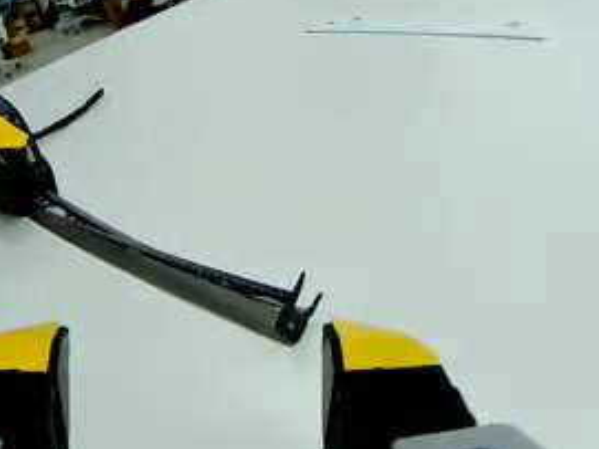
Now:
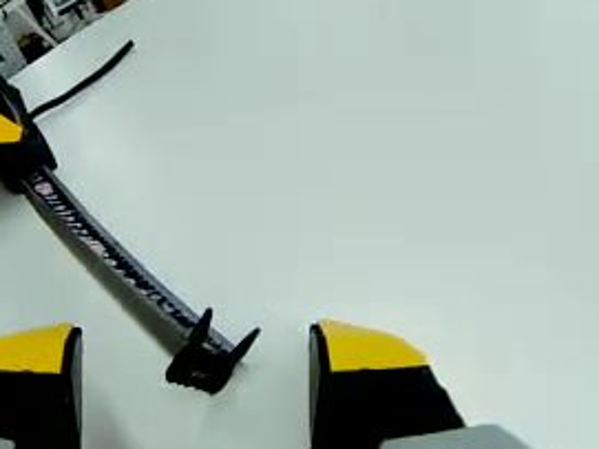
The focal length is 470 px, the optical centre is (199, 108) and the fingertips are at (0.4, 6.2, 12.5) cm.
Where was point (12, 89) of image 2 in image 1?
[10, 104]
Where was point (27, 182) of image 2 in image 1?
[29, 202]
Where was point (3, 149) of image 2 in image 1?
[0, 160]
